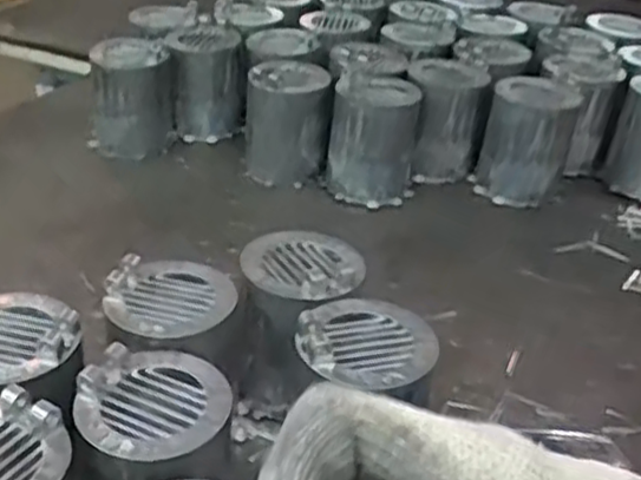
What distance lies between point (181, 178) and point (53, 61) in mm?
484

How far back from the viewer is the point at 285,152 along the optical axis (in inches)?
36.13

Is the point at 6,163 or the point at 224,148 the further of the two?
the point at 224,148

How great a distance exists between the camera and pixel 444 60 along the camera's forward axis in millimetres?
996

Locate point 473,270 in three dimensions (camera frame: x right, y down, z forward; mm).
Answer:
(143, 29, 797)

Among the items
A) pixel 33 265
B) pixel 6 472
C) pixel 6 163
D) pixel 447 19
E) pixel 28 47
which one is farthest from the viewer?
pixel 28 47

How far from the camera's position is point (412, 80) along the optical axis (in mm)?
942

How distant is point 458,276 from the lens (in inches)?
30.36

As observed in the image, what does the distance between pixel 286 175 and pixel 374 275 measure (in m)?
0.187

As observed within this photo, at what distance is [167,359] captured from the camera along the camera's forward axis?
1.634 feet

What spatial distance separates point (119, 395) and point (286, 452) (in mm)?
278

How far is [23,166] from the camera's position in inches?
35.14

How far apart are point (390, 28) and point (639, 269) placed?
1.472 feet

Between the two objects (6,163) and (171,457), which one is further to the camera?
(6,163)

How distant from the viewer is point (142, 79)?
935mm

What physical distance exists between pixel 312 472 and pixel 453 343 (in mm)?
503

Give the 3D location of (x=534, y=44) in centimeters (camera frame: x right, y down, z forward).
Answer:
(26.5, -24.5, 106.8)

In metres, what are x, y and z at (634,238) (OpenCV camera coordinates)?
(0.326, -0.001, 0.898)

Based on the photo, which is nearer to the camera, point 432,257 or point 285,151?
point 432,257

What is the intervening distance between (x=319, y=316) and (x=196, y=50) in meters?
0.553

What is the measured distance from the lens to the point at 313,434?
223 mm

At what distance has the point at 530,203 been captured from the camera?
95.0 centimetres

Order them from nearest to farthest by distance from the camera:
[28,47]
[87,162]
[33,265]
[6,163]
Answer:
[33,265] → [6,163] → [87,162] → [28,47]
